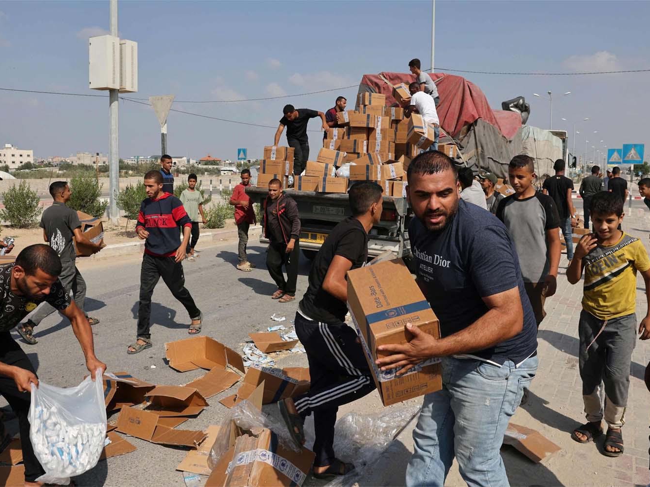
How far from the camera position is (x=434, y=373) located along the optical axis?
229 centimetres

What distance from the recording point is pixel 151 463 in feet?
11.7

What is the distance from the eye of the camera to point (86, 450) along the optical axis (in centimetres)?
289

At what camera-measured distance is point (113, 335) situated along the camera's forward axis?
620 centimetres

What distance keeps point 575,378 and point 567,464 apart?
67.2 inches

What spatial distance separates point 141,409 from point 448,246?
2.95 meters

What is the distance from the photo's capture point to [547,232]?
14.4ft

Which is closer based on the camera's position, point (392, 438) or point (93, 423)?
point (93, 423)

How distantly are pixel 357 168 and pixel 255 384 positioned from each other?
536cm

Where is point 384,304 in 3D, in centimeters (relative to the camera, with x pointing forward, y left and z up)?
(227, -24, -25)

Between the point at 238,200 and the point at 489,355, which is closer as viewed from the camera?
the point at 489,355

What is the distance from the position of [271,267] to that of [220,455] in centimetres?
481

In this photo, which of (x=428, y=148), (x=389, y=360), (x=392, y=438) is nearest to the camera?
(x=389, y=360)

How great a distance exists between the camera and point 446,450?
2.53 metres

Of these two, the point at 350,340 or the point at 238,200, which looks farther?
the point at 238,200

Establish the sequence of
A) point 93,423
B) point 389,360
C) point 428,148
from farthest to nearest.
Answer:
point 428,148, point 93,423, point 389,360

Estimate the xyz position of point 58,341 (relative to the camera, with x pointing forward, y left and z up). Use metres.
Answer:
(5.95, 2.92, -1.08)

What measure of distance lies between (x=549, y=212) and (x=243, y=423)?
9.44 ft

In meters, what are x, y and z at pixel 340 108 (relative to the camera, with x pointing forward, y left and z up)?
(11.17, -0.31, 2.76)

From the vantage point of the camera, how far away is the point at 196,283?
900cm

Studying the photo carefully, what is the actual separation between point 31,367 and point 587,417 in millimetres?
3716

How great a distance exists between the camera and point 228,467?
3.00m

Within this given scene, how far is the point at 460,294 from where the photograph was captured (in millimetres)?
2289
